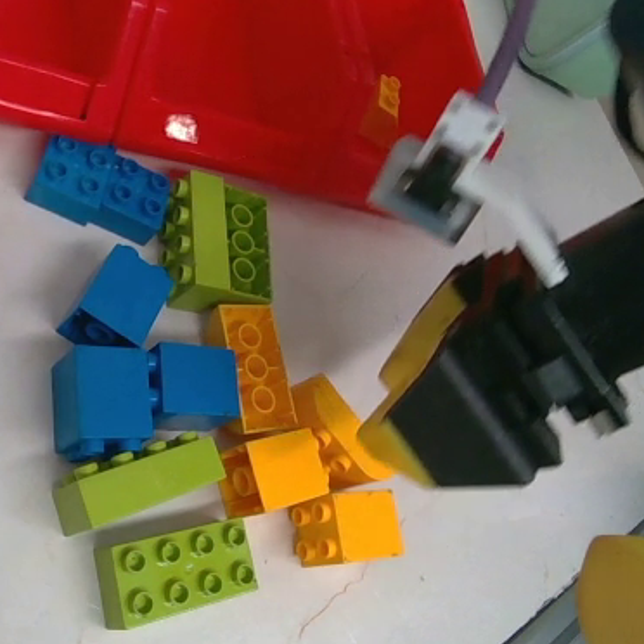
### Which direction, right or left as seen in the image, should the small yellow block at column 341, row 528 be nudged to get it farther from the blue brick at column 118, row 309? Return JSON.
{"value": "right"}

### If this photo were flipped top to bottom, would the blue brick at column 118, row 309 appear to the right or left of the small yellow block at column 341, row 528? Return JSON.
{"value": "left"}

### Reading the image line by line, starting at the top like a page of text, which of the blue brick at column 118, row 309 or the small yellow block at column 341, row 528 comes earlier? Return JSON.
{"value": "the blue brick"}

